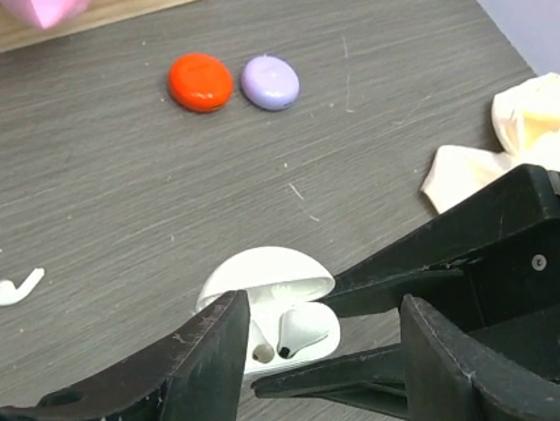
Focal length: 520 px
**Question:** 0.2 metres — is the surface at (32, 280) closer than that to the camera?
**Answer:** no

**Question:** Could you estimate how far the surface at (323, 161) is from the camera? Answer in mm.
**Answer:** That's 437 millimetres.

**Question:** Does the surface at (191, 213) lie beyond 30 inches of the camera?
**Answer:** no

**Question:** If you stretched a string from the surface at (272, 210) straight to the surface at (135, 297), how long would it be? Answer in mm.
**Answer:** I'd say 120 millimetres.

